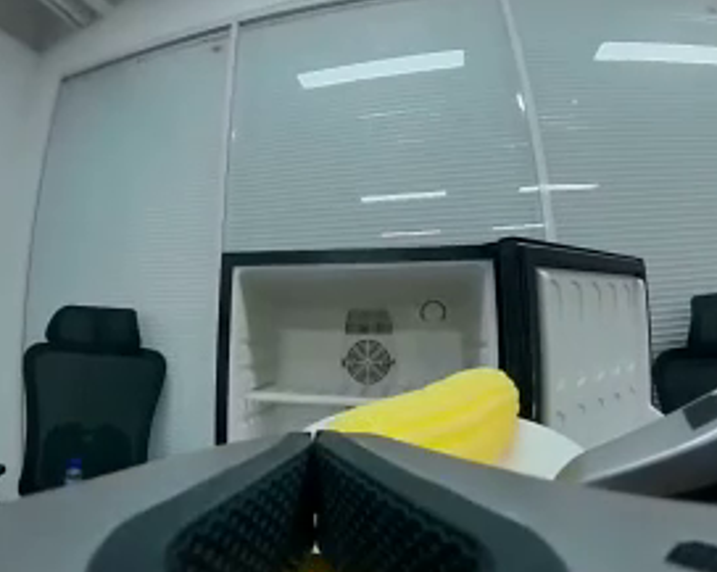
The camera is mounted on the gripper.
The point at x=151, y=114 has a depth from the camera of 1457 mm.
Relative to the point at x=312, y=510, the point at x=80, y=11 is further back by 1463 mm.
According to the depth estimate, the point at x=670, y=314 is 1042 mm from the camera.
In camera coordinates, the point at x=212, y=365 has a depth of 1280 mm.
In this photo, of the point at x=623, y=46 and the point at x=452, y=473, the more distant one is the point at x=623, y=46.
